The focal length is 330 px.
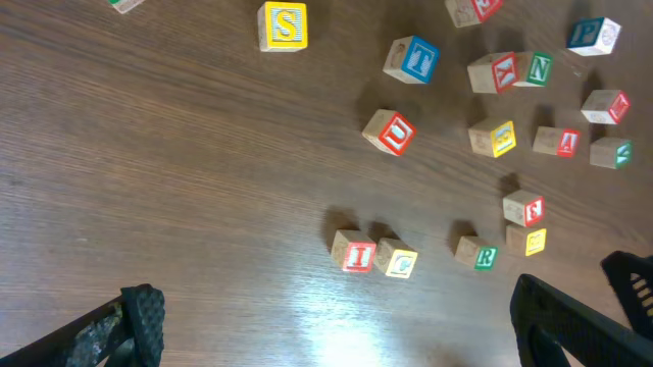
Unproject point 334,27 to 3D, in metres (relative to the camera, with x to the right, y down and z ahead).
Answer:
(0.006, -0.133, 0.280)

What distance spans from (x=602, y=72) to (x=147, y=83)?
514 mm

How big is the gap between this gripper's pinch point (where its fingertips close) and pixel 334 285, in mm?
269

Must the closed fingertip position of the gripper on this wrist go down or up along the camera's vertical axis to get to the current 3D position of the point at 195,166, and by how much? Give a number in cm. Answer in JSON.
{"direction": "up", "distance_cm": 4.8}

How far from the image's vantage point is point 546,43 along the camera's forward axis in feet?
1.208

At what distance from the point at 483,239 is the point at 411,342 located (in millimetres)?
159

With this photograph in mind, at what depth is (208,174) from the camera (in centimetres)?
27.6

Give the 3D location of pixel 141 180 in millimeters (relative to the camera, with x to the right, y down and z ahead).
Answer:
(-146, -3, 259)

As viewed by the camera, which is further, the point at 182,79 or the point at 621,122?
the point at 621,122

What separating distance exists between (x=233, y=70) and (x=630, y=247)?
0.678 m

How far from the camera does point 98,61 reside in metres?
0.228

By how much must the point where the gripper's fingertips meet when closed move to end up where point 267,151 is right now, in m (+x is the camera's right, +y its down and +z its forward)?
(-0.050, -0.062, 0.193)

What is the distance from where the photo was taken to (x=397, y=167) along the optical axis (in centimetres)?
34.1

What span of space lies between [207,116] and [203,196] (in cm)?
6.6

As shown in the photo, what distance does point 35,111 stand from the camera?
0.732ft

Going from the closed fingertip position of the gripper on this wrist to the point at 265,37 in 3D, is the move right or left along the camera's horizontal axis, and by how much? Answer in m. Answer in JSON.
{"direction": "left", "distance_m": 0.043}

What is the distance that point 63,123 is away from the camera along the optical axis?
231 mm

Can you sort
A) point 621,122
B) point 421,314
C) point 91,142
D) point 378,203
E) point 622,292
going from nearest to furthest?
point 622,292 < point 91,142 < point 378,203 < point 421,314 < point 621,122

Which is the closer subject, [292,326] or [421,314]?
[292,326]

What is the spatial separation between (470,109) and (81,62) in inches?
13.71

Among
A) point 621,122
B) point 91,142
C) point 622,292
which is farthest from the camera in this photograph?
point 621,122

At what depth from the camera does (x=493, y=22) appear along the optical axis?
336mm

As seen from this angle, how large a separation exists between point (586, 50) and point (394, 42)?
243 millimetres

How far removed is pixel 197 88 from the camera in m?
0.255

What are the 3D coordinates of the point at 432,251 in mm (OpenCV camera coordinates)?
(124, 79, 390)

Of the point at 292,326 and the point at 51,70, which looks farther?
the point at 292,326

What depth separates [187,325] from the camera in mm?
305
